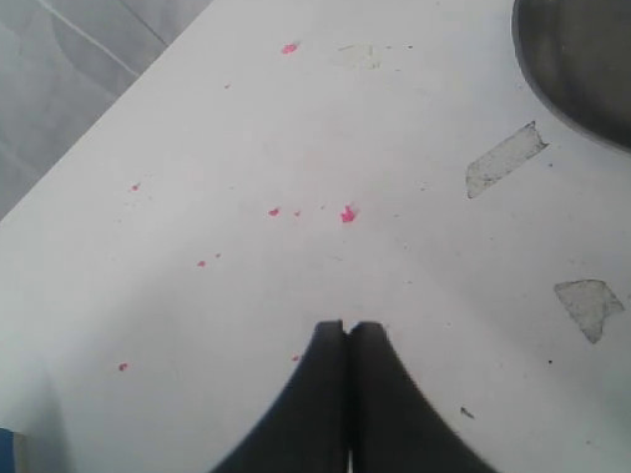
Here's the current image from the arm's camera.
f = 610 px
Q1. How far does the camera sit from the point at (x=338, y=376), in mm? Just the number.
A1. 94

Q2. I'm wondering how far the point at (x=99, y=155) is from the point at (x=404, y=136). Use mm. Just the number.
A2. 303

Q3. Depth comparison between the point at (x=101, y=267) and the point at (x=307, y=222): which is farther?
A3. point at (x=101, y=267)

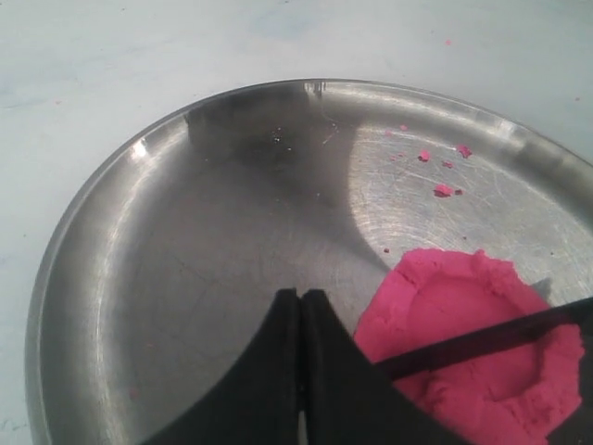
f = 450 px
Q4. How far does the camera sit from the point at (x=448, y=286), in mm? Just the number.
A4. 153

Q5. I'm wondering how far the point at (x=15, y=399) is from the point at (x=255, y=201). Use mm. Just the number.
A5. 110

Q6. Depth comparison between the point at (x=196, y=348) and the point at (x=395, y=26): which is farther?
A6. point at (x=395, y=26)

